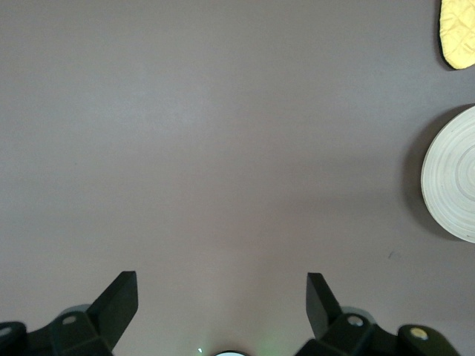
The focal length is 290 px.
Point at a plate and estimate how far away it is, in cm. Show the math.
Position in the image: (447, 179)
Edges: (447, 123), (447, 231)
Span in pixels = 231 - 123 = 108 px
Actual span ≈ 22.6 cm
Distance from the camera = focal length · actual span / span in pixels = 290 · 22.6 / 108 = 60.7 cm
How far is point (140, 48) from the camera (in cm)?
59.9
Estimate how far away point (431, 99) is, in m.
0.598
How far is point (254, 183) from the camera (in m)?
0.639
